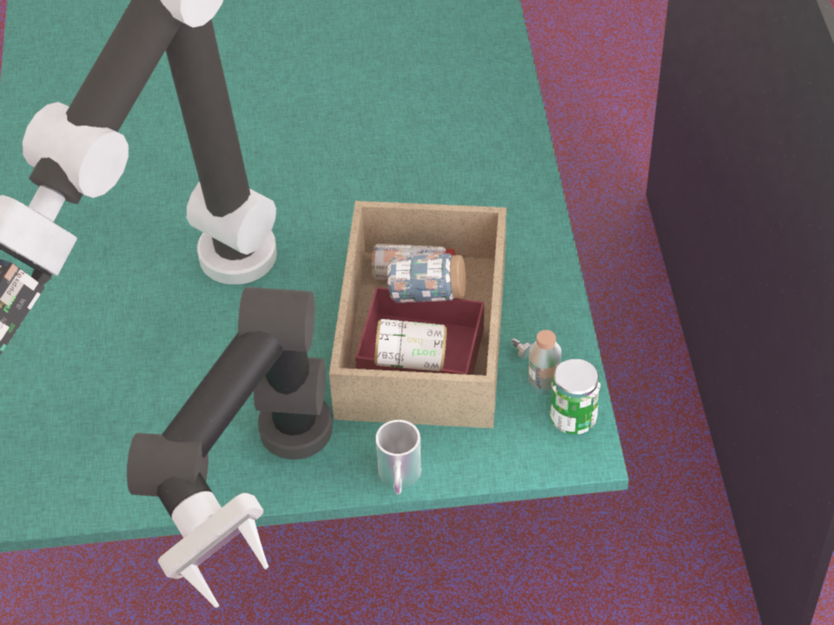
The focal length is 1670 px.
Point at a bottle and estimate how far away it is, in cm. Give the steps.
Position in the image: (543, 362)
Edge pixels: (529, 361), (560, 363)
Size in pixels = √((560 − 529)² + (363 − 361)²) = 31 px
Real size ≈ 5.0 cm
Distance = focal length × real size ÷ size in pixels = 1670 × 5.0 ÷ 31 = 269.4 cm
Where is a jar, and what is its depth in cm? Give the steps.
Position in the image: (426, 278)
Edge pixels: (387, 280), (465, 276)
Size in pixels = √((465 − 387)² + (280 − 276)²) = 78 px
Real size ≈ 12.8 cm
Distance = focal length × real size ÷ size in pixels = 1670 × 12.8 ÷ 78 = 274.1 cm
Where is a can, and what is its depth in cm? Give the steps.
Position in the image: (410, 345)
Edge pixels: (376, 342), (444, 348)
Size in pixels = √((444 − 376)² + (348 − 342)²) = 68 px
Real size ≈ 10.7 cm
Distance = focal length × real size ÷ size in pixels = 1670 × 10.7 ÷ 68 = 262.8 cm
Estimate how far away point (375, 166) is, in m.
3.104
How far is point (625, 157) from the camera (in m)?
4.191
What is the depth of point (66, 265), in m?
2.962
